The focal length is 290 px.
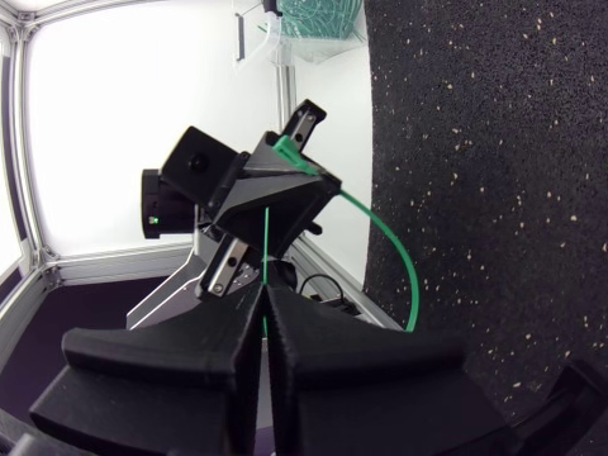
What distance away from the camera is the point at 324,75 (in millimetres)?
536

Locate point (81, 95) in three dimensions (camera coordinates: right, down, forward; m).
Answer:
(-0.553, -0.335, 0.509)

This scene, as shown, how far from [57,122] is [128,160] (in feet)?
0.79

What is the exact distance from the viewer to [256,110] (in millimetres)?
712

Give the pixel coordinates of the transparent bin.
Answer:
(310,19)

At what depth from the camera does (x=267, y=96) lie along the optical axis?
710 millimetres

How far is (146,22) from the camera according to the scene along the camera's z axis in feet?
1.67

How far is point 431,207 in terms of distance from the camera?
33.4cm

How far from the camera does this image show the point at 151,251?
0.69 m

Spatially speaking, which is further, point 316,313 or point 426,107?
point 426,107

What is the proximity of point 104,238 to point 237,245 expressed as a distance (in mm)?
691

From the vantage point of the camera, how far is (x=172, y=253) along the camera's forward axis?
714 millimetres

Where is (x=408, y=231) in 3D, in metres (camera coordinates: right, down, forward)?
(0.145, 0.005, 0.381)

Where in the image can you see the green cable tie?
(411,271)

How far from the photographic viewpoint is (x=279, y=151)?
0.366ft

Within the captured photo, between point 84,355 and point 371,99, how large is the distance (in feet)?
1.47

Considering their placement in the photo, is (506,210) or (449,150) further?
(449,150)

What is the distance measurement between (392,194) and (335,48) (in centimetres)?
26.6

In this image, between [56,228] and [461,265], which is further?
[56,228]
